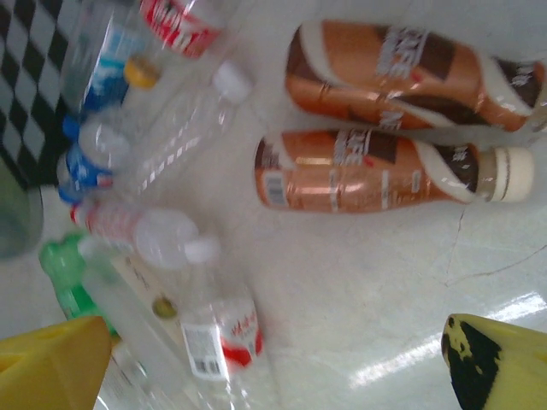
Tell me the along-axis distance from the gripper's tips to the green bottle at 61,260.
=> 27 cm.
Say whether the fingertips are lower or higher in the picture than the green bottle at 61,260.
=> Lower.
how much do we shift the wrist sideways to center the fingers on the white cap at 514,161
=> 13 cm right.
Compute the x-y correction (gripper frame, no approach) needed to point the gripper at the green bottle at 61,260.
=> 26 cm left and 17 cm down.
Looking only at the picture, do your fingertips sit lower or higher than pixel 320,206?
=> Lower.
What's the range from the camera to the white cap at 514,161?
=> 18 cm.
